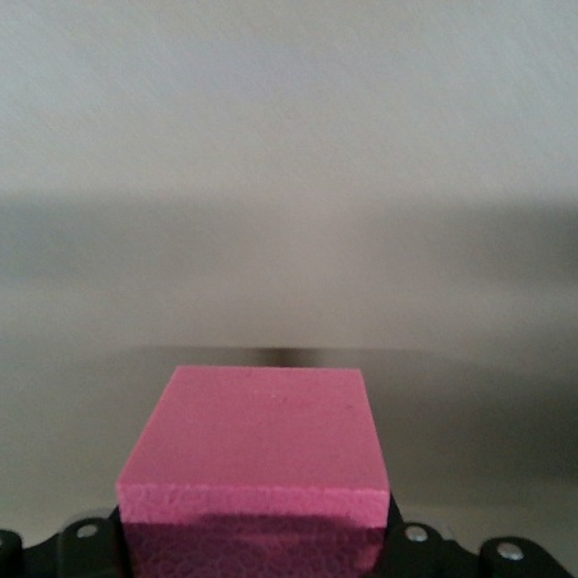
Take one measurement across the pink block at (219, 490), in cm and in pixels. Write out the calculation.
Actual span ≈ 6.0 cm
Endpoints: (118, 490), (389, 490)
Span in the image = 389 − 118 = 271 px
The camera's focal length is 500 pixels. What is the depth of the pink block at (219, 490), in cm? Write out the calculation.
Distance = focal length × actual span ÷ span in the image = 500 × 6.0 ÷ 271 = 11.1 cm
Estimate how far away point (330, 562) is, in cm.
11.5
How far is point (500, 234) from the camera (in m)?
0.177
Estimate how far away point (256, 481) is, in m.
0.110
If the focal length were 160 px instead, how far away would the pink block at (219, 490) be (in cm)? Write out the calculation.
Distance = focal length × actual span ÷ span in the image = 160 × 6.0 ÷ 271 = 3.5 cm
